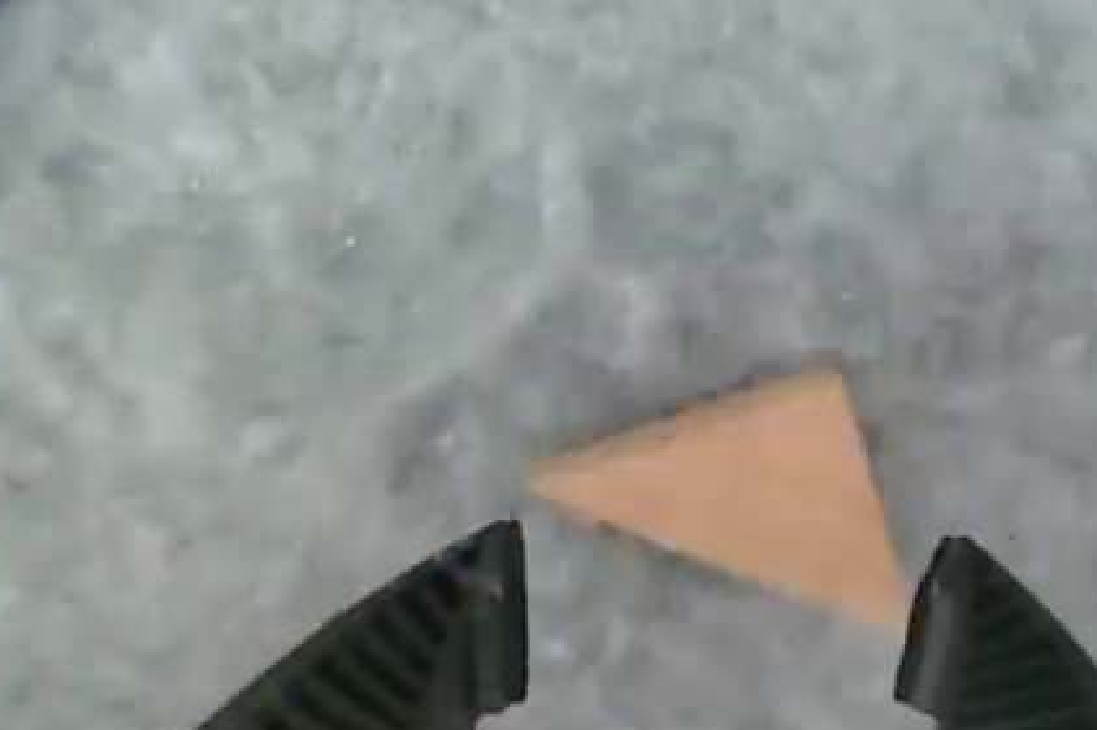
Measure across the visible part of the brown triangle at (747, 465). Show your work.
Real size: about 2.2 cm
Edge pixels: (711, 566), (777, 383)
Apparent size = sqrt((777 - 711)^2 + (566 - 383)^2) = 195 px
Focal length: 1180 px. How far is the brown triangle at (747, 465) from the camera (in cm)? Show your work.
Depth = focal length * real size / apparent size = 1180 * 2.2 / 195 = 13.3 cm
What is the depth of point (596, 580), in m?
0.142
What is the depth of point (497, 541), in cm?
11.9
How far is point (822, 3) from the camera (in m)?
0.116
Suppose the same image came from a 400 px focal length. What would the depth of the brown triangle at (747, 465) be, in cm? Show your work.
Depth = focal length * real size / apparent size = 400 * 2.2 / 195 = 4.5 cm
